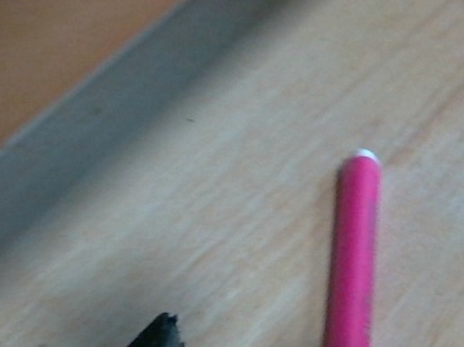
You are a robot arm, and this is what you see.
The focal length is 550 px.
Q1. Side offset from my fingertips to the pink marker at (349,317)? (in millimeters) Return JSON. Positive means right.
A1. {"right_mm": 20}

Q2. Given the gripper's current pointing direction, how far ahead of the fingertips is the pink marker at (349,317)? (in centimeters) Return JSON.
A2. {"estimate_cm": 7.4}

